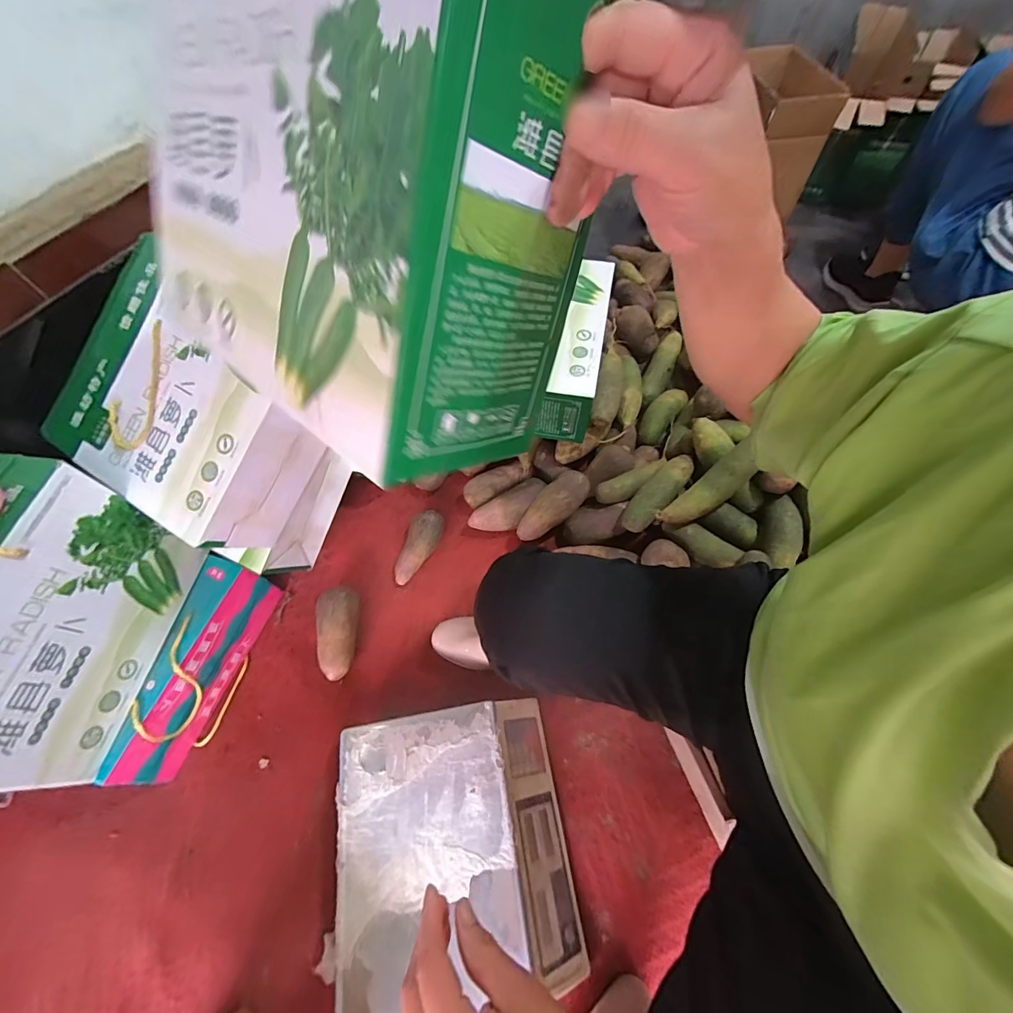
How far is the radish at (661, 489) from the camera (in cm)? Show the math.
Endpoints: (689, 456), (625, 530)
True span ≈ 18.1 cm
Span in pixels = √((689 - 625)² + (530 - 456)²) = 98 px
Focal length ≈ 430 px
Depth = focal length · true span / span in pixels = 430 · 18.1 / 98 = 79.4 cm
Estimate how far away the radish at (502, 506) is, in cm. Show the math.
Endpoints: (470, 528), (545, 484)
True span ≈ 17.6 cm
Span in pixels = √((545 - 470)² + (528 - 484)²) = 87 px
Depth = focal length · true span / span in pixels = 430 · 17.6 / 87 = 87.0 cm
